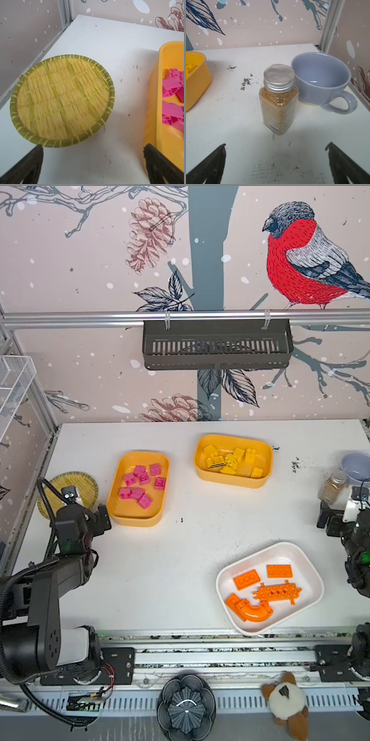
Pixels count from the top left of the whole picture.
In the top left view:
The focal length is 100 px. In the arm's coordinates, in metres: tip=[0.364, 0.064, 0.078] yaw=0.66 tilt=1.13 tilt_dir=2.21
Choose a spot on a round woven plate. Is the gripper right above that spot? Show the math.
Round woven plate: at (63, 98)
Where the gripper would land: (91, 159)
Offset right in the image ≈ -0.053 m
Offset up in the image ≈ 0.089 m
Image right, in the arm's axes = (cos(yaw), sin(yaw)) = (cos(0.66), sin(0.66)) = (0.790, 0.613)
Image up, in the arm's axes = (-sin(yaw), cos(yaw)) = (-0.613, 0.790)
Move = offset right × image right + offset up × image up = -0.053 × (0.790, 0.613) + 0.089 × (-0.613, 0.790) = (-0.096, 0.038) m
New position = tip + move = (0.364, 0.064) + (-0.096, 0.038) = (0.268, 0.102) m
Distance to move = √((-0.096)² + 0.038²) = 0.103 m
Lined up (within 0.02 m)? 0.103 ≥ 0.02, so no
